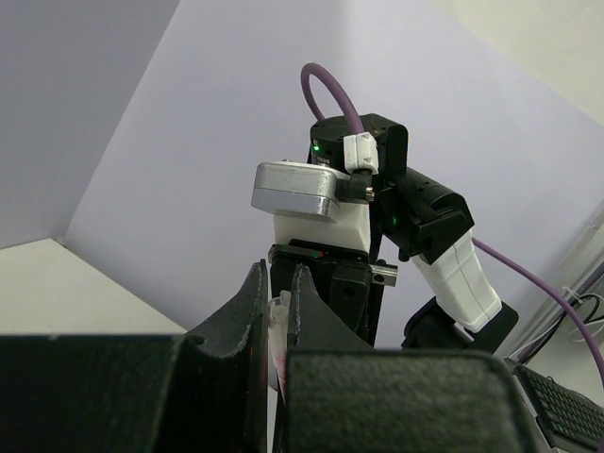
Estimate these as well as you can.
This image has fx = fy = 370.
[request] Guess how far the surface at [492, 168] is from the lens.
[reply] 30.6 inches
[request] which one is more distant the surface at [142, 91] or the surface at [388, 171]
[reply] the surface at [142, 91]
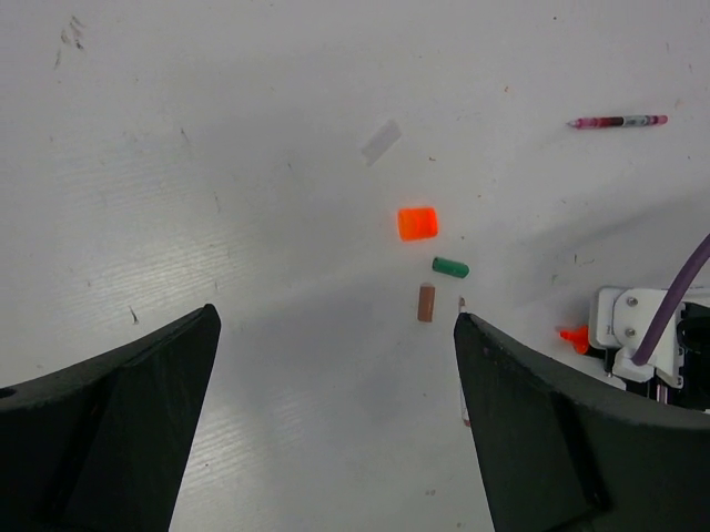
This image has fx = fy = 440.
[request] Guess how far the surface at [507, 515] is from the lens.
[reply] 3.9 inches
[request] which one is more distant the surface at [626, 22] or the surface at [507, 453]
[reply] the surface at [626, 22]
